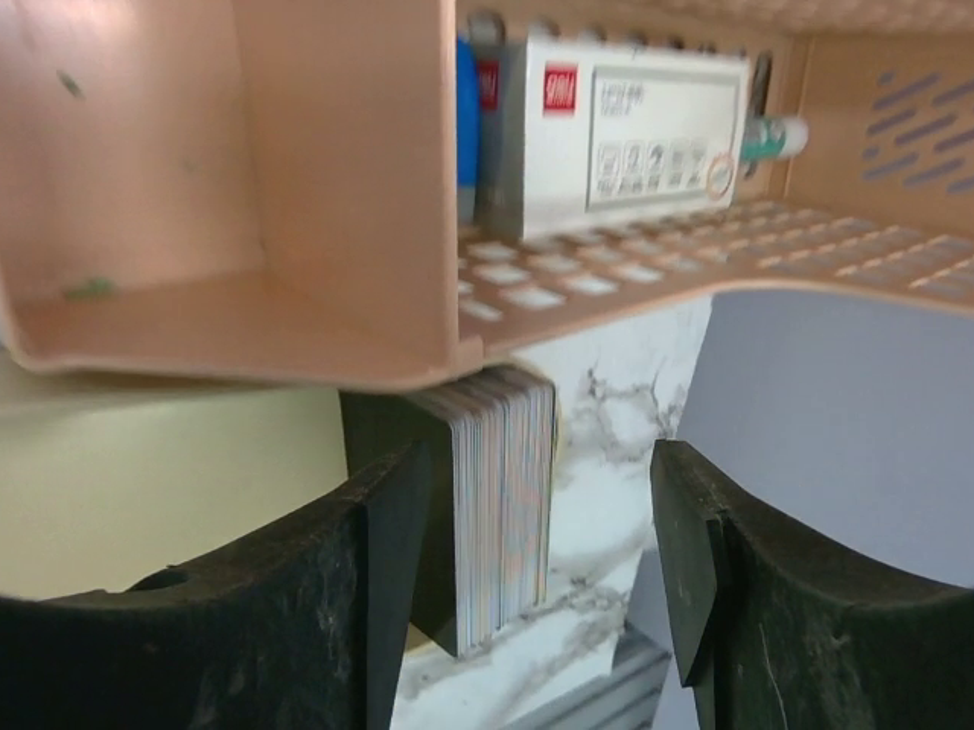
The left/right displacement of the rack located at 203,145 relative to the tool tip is 0.083m left.
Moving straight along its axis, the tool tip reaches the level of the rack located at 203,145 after 0.064m.
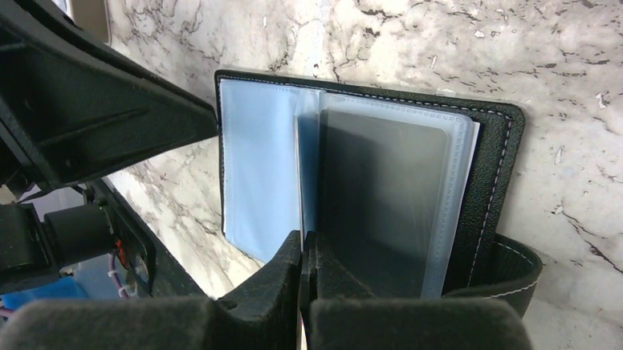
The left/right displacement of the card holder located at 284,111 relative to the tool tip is 0.011m left.
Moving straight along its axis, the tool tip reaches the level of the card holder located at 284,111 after 0.053m.
